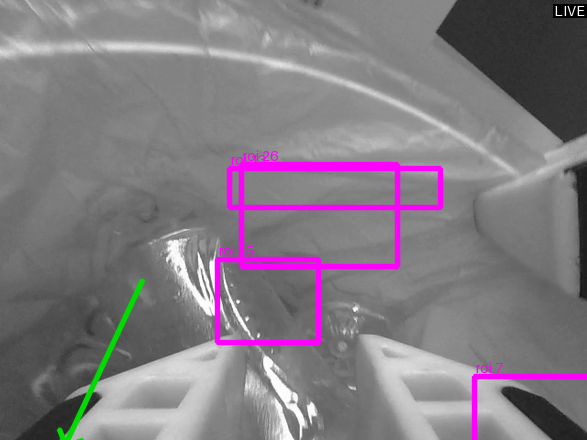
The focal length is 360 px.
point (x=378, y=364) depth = 75 mm
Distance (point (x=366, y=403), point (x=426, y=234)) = 71 mm
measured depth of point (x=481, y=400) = 61 mm
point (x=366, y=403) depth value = 84 mm
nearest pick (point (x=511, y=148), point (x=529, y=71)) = Point (x=511, y=148)
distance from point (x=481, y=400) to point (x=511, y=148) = 88 mm
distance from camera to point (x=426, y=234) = 134 mm
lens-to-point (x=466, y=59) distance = 540 mm
